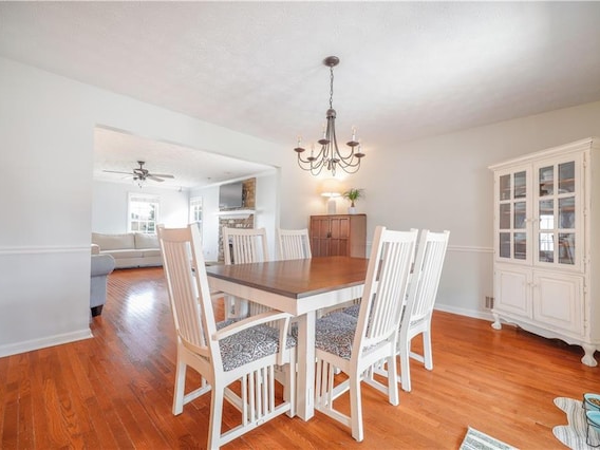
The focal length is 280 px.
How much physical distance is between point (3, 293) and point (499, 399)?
3724 mm

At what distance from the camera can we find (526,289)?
2.84 m

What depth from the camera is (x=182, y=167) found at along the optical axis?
5.92 meters

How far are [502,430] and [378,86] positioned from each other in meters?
2.59

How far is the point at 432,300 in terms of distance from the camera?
2.09 m

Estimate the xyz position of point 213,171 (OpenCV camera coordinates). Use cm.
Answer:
(-197, -122, 632)

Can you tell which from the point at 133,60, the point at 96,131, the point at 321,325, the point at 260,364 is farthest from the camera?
the point at 96,131

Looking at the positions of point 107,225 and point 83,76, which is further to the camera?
point 107,225

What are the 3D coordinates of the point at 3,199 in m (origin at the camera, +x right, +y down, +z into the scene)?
(-2.41, -0.21, 2.20)

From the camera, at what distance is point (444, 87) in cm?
257

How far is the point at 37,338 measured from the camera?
2.34 m

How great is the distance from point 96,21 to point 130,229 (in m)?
7.17

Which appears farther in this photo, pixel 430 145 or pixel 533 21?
pixel 430 145

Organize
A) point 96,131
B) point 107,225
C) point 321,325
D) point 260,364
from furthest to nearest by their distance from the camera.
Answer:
point 107,225 → point 96,131 → point 321,325 → point 260,364

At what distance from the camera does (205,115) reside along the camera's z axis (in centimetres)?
323

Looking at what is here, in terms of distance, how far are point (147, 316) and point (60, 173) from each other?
5.78ft

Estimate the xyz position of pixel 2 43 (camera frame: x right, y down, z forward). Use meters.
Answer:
(-2.21, -1.34, 2.00)

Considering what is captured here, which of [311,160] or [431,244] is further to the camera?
[311,160]

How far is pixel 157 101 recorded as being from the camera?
9.49 ft

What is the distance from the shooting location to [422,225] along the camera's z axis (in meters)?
4.06

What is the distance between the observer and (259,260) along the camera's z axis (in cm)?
269

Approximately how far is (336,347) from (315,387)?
1.22ft

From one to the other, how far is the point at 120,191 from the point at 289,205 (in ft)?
18.9
